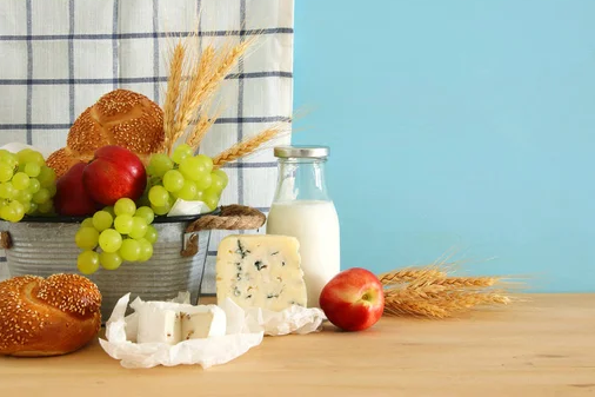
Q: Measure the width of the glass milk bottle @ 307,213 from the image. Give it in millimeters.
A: Just about 83 millimeters.
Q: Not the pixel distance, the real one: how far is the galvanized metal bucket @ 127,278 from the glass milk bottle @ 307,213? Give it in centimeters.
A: That's roughly 23.0 centimeters.
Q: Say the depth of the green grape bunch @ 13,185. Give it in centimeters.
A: Approximately 135.7 centimeters.
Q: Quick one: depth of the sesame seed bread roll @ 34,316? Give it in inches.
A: 49.6 inches from the camera.
